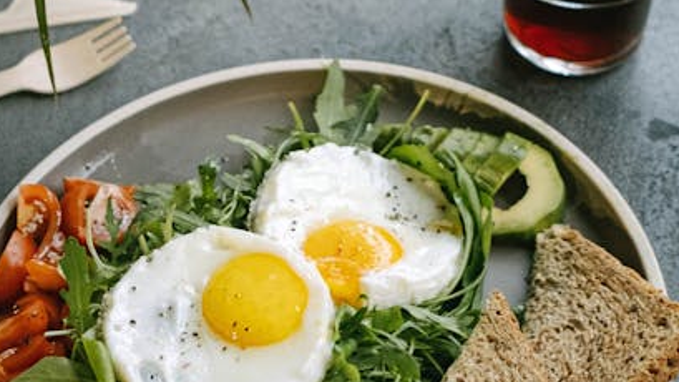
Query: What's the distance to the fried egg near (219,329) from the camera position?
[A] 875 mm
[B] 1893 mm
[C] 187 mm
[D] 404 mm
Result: A
